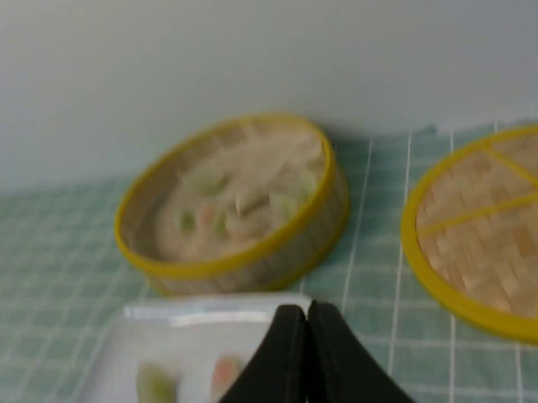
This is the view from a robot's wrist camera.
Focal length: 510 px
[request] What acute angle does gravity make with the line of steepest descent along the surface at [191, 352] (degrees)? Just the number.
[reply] 88
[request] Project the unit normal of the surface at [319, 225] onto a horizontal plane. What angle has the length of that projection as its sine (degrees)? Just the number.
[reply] 89
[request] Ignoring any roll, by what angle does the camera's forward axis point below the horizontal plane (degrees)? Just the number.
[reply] 38
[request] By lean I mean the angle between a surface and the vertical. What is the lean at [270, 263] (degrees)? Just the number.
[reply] 1
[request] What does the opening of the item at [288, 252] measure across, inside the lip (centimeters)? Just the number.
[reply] 24.9
